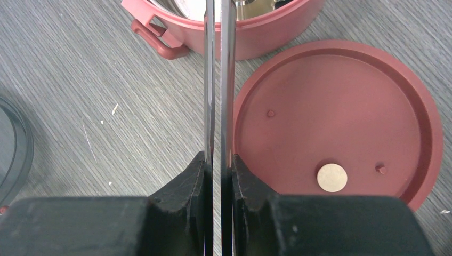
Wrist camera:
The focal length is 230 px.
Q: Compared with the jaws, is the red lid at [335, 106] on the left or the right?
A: Right
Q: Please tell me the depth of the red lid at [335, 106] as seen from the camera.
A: 171 millimeters
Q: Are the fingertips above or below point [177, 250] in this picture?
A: Above
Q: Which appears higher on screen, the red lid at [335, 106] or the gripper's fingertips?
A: The red lid at [335, 106]
